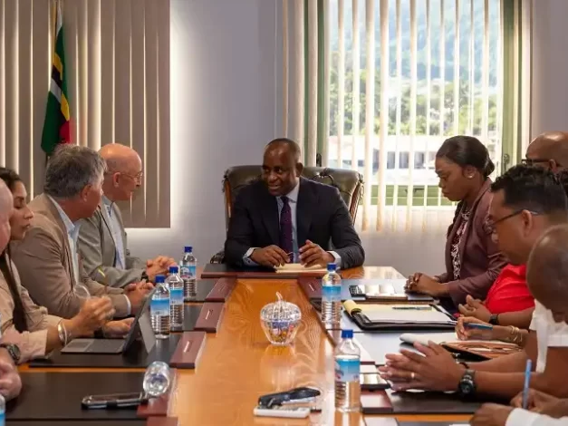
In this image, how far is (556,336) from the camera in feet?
6.64

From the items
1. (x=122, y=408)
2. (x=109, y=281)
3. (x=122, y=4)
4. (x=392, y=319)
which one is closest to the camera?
(x=122, y=408)

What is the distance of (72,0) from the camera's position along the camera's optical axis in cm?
619

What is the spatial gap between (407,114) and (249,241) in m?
1.98

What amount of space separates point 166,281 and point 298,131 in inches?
127

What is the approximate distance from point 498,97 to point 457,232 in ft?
7.91

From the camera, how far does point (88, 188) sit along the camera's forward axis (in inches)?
141

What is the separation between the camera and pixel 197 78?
21.0 feet

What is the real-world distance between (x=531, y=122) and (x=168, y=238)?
2.82 metres

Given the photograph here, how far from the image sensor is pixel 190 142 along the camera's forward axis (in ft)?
21.2

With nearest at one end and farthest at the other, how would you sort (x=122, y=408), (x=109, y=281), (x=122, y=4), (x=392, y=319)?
(x=122, y=408) → (x=392, y=319) → (x=109, y=281) → (x=122, y=4)

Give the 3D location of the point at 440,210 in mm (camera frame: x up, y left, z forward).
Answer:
(17, -1160, 6453)

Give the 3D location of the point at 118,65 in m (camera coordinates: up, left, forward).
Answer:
(1.06, 1.19, 6.24)

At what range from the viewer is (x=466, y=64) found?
6.36m

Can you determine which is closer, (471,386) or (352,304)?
(471,386)

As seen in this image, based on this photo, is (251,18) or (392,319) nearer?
(392,319)

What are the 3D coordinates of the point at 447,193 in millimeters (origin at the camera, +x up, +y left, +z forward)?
(94, -784, 4194)

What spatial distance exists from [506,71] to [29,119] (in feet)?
11.4

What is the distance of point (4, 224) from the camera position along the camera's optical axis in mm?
2304

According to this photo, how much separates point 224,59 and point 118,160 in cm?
201

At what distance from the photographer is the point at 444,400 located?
2152 mm

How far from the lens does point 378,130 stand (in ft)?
20.9

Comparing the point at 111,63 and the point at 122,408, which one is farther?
the point at 111,63
